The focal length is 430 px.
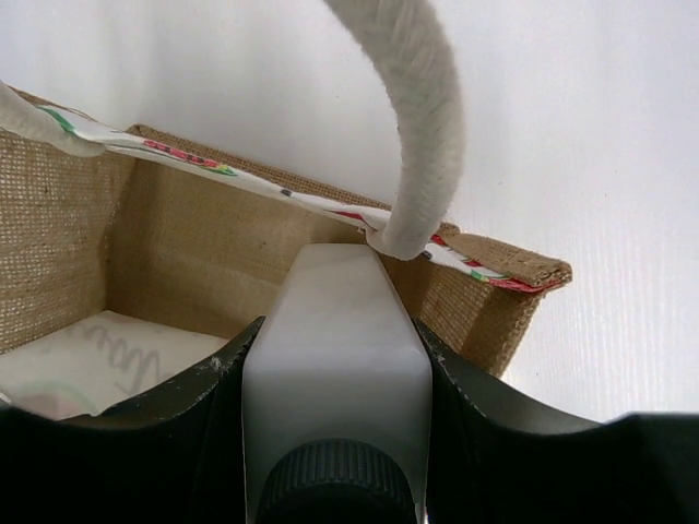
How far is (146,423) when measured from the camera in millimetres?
64

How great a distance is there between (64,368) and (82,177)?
0.088 metres

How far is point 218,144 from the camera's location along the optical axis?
27.0 centimetres

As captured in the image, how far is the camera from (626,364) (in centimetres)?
28.7

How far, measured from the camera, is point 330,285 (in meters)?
0.162

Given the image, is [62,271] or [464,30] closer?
[62,271]

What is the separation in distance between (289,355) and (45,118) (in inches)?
3.67

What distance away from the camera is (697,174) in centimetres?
27.4

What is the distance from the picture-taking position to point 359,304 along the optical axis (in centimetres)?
14.0

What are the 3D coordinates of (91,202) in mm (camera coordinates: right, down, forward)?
(-127, -31, 209)

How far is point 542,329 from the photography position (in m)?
0.284

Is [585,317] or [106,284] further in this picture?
[585,317]

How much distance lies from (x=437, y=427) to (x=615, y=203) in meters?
0.246

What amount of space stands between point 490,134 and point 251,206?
15.8cm

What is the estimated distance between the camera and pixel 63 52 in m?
0.264

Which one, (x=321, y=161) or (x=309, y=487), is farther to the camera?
(x=321, y=161)

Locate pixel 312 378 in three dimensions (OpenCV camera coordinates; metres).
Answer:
(-0.009, 0.026, 0.100)

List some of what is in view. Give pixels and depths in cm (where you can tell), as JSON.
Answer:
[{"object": "canvas bag", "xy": [187, 262], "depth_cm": 27.4}, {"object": "cream rope handle", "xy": [421, 120]}]
